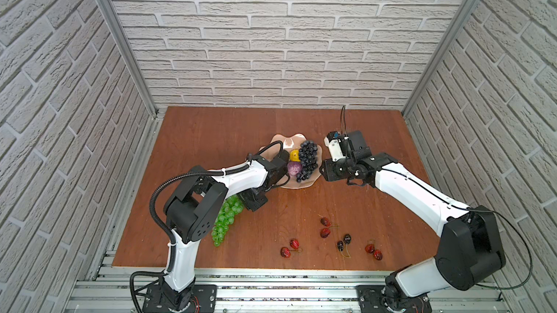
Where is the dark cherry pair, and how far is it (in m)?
(347, 238), 0.849 m
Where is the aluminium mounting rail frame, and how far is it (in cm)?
(251, 302), 76.1 cm
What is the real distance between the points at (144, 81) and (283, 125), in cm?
63.1
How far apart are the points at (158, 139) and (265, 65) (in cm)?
55.6
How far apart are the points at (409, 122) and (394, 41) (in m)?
0.443
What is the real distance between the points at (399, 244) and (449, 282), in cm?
40.9
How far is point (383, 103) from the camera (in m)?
1.269
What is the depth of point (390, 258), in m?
0.841
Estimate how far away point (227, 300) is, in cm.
76.2
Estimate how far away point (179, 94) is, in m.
1.211
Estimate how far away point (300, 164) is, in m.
0.988
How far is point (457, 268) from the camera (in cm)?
45.5
